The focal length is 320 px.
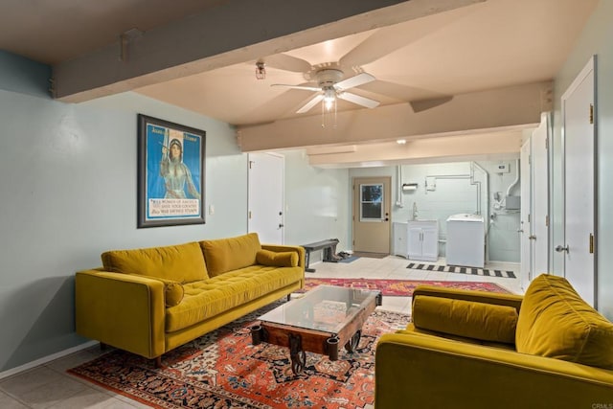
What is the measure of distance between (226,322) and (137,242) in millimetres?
1228

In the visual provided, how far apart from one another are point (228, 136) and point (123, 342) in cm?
283

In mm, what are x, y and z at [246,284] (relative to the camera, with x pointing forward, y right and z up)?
(3113, -581, -780)

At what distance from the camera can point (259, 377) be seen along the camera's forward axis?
2.24 metres

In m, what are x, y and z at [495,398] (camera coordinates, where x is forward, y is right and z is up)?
(1.16, 0.68, -0.70)

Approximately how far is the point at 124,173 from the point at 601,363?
3.51m

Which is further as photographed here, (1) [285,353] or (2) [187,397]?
(1) [285,353]

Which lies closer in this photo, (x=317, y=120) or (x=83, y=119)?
(x=83, y=119)

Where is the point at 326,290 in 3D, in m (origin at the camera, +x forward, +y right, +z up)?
(3.33, 0.20, -0.89)

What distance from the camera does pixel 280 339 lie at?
2.23 meters

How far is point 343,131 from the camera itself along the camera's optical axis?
3.90 meters

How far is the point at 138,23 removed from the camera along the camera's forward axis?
1939 mm

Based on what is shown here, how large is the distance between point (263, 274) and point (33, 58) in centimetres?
270

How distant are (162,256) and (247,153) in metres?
2.15

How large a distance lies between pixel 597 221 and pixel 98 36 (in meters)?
3.23

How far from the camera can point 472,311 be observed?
1961mm

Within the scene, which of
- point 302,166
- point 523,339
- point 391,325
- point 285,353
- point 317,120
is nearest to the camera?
point 523,339

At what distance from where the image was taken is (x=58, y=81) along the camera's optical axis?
2.54 m

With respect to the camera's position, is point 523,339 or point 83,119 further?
point 83,119

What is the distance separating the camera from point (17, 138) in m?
2.37

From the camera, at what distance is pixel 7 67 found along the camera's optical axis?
234 centimetres

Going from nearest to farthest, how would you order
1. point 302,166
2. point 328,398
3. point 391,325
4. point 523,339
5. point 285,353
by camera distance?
point 523,339 → point 328,398 → point 285,353 → point 391,325 → point 302,166

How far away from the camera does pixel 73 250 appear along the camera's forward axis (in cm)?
270
